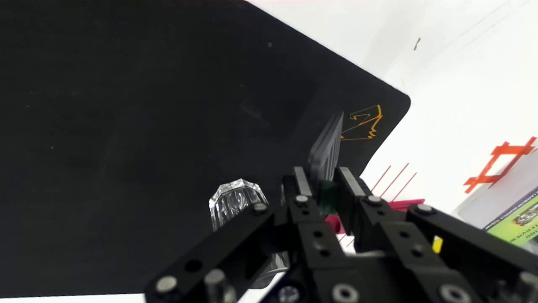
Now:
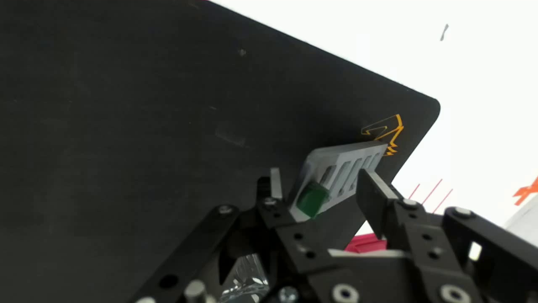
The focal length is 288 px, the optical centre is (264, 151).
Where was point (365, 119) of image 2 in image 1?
[355, 106]
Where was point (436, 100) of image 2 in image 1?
[408, 96]
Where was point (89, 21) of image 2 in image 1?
[165, 11]
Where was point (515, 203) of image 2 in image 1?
[465, 191]
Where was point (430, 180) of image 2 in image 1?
[399, 163]
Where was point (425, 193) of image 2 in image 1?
[393, 176]
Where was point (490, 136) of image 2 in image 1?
[447, 130]
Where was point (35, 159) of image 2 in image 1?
[103, 114]
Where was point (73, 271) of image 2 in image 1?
[110, 214]
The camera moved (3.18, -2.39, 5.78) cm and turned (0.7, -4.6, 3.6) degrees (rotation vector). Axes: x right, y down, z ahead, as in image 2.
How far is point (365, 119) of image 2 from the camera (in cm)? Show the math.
Match in image 1: (355, 106)
Lens distortion: small
Without the rotation = (355, 106) rotated by (-0.7, 4.6, -3.6) degrees = (378, 102)
Shift in y = 102 - 119 = -17 px
Pixels from centre = 102 - 151 = -49 px
Depth = (focal length * move down - pixels from centre * move ahead) / shift = (288 * (-2.39) - (-49) * 5.78) / (-17) = (-688.32 - (-283.22)) / (-17) = -405.1 / (-17) = 23.8 cm
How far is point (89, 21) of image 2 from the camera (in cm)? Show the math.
Match in image 1: (165, 11)
Lens distortion: small
Without the rotation = (165, 11) rotated by (-0.7, 4.6, -3.6) degrees = (183, 24)
Shift in x = 183 - 89 = 94 px
Pixels from centre = 183 - 264 = -81 px
Depth = (focal length * move right - pixels from centre * move ahead) / shift = (288 * 3.18 - (-81) * 5.78) / 94 = (915.84 - (-468.18)) / 94 = 1384.02 / 94 = 14.7 cm
